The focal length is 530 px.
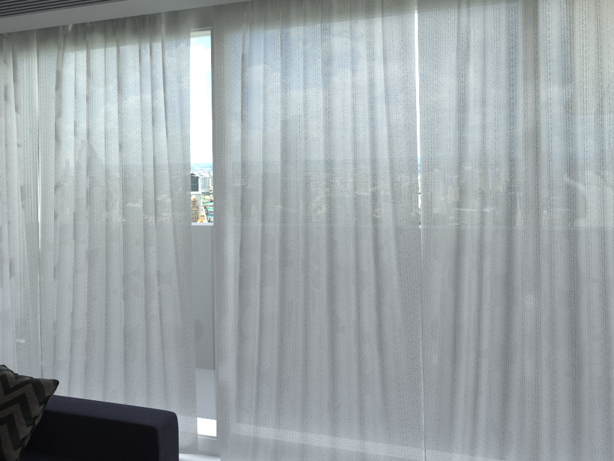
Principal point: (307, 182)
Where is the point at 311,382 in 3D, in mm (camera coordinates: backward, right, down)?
(-2771, 24, 1043)

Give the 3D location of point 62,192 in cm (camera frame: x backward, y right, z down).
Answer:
(-330, -152, 6)

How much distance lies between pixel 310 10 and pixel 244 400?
2.13 metres

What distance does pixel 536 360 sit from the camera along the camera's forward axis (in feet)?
7.94

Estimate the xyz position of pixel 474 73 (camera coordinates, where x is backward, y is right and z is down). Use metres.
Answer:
(-2.55, 0.81, -0.53)

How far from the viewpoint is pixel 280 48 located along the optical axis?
2861 millimetres

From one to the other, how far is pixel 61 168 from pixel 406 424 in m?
2.48

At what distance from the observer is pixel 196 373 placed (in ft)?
10.4

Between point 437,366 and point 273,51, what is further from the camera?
point 273,51

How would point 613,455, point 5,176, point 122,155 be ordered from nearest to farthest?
point 613,455
point 122,155
point 5,176

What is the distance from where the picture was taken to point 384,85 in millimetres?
2619

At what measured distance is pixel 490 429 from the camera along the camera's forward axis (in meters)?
2.52

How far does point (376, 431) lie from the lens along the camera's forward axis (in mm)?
2689

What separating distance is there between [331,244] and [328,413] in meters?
0.88

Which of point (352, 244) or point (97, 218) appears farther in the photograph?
point (97, 218)

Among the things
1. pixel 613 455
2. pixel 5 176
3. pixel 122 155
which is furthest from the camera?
pixel 5 176

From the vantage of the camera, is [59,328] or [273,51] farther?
[59,328]

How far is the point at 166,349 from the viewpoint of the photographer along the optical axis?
10.1ft

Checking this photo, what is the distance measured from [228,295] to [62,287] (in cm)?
116

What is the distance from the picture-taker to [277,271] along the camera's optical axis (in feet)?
9.40

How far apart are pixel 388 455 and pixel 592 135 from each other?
1807mm

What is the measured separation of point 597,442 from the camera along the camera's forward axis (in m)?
2.38

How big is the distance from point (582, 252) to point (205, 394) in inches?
86.7
